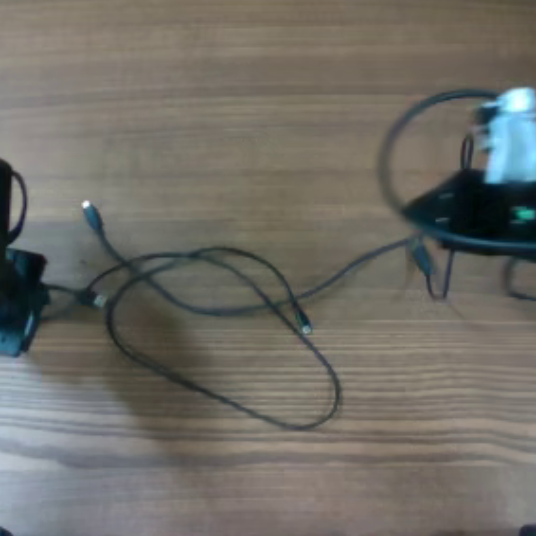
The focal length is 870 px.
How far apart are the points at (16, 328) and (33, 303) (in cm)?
2.8
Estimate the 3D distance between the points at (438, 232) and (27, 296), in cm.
37.8
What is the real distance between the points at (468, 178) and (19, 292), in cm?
40.2
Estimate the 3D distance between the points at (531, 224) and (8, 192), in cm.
43.6
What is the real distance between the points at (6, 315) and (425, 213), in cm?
38.9
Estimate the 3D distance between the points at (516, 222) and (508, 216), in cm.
0.8
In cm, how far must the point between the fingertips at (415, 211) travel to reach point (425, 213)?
1.5
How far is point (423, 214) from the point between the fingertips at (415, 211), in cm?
1.9
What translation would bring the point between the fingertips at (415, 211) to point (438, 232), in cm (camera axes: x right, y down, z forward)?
1.0, 2.1, -4.2
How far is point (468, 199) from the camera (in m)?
0.686
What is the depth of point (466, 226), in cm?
68.5
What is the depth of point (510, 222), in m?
0.681
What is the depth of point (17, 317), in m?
0.802
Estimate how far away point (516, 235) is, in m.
0.681
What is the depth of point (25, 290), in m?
0.801
